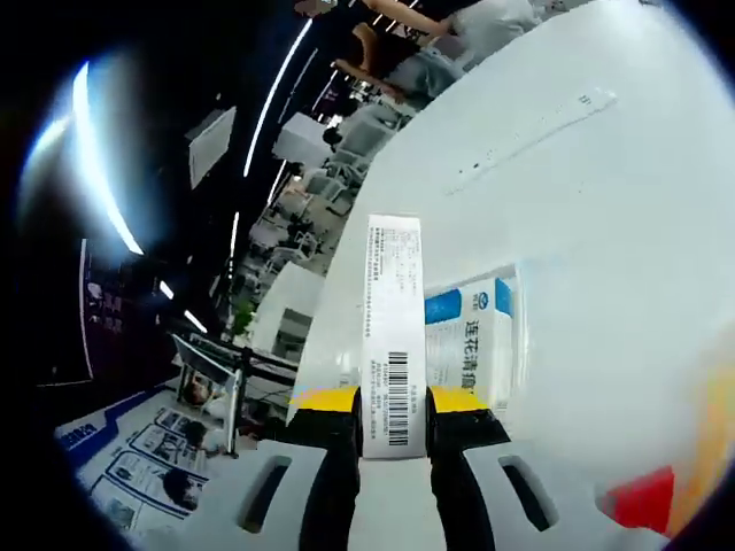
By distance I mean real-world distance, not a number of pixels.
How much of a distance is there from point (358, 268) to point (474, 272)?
0.315m

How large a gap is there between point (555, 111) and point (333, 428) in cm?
39.2

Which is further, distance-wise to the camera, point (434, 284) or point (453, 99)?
point (453, 99)

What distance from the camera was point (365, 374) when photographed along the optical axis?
0.100 metres

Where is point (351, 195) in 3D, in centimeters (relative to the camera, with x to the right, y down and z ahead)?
(-56.2, -115.7, 319.9)

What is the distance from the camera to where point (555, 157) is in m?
0.200

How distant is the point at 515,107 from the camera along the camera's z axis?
0.948 feet

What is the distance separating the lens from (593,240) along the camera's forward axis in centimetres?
14.5

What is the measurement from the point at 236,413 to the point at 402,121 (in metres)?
2.535

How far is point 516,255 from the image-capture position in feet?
0.687

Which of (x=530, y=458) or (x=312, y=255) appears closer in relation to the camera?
(x=530, y=458)

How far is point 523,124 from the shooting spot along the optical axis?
261mm

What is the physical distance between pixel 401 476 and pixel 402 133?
951 mm

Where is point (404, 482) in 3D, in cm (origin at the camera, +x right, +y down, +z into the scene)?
(1.2, 20.6, 18.2)

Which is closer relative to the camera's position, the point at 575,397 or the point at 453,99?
the point at 575,397

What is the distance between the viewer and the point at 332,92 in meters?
2.332

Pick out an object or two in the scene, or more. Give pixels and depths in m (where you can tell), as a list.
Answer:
- long white medicine box [394, 327]: 0.110 m
- blue-and-white medicine box [471, 344]: 0.170 m
- white table [597, 219]: 0.145 m
- clear tray [519, 344]

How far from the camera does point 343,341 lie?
424 millimetres
